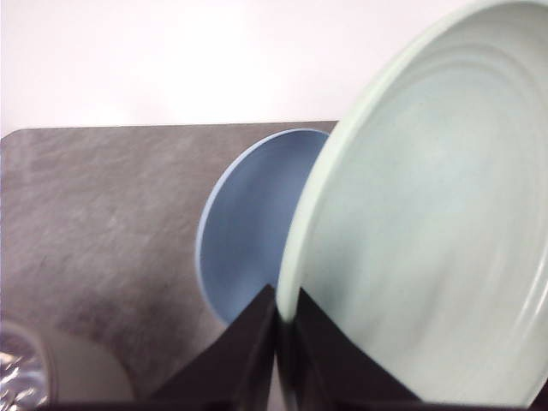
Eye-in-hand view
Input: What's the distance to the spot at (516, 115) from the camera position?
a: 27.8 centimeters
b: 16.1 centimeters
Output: b
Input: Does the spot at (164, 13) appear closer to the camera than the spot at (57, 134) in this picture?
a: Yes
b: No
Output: a
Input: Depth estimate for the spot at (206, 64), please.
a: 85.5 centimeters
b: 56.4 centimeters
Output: b
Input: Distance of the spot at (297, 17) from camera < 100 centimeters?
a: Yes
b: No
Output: a
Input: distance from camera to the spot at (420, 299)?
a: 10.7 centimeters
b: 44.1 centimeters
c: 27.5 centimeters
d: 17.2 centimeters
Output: d
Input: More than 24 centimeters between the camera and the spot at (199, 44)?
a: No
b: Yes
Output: b
